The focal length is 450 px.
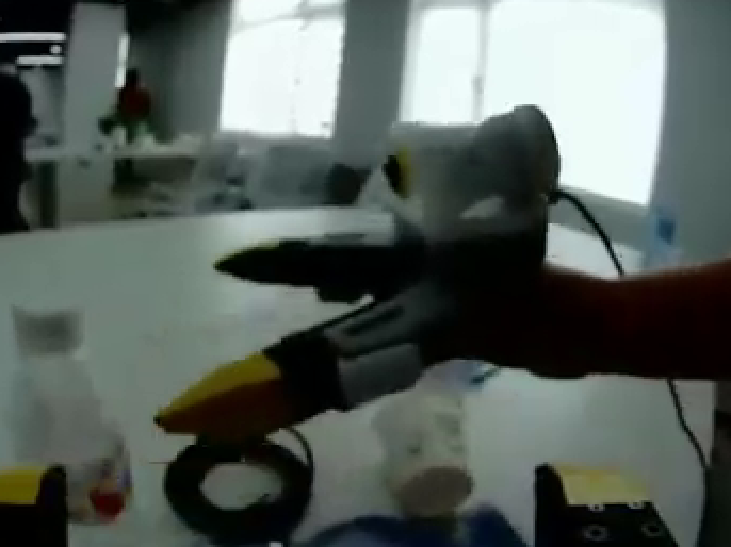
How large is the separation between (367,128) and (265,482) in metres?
3.165

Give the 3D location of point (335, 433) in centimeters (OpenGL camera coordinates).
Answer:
(-2.4, -14.0, -38.1)

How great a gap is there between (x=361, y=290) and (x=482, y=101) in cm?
274.1

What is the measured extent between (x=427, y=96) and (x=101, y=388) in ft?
9.607

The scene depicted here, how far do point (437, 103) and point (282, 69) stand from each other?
1691 millimetres

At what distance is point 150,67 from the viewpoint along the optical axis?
5249mm

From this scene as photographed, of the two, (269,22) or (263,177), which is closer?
(263,177)

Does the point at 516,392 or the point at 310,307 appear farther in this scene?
the point at 310,307

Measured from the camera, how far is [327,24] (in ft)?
11.083

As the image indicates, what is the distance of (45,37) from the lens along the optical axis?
4199 mm

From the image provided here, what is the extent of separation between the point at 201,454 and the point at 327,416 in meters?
0.129

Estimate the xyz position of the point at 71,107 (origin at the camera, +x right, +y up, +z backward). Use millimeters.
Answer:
(-3442, 2047, -4314)

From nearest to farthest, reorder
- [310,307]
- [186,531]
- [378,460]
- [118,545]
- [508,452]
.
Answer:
[118,545] < [186,531] < [378,460] < [508,452] < [310,307]

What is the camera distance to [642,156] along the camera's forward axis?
2046 mm

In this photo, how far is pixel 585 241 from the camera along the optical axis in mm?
1716

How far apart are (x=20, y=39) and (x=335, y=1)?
13.785 feet

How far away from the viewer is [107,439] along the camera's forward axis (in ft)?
0.563

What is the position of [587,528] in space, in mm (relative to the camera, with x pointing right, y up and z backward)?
(51, -54, -78)

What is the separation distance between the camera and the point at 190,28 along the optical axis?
459.1 centimetres

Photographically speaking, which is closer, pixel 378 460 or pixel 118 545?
pixel 118 545

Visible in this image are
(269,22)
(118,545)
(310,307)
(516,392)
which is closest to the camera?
(118,545)

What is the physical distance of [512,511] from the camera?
30.9 centimetres

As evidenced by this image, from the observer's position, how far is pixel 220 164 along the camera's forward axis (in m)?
2.780
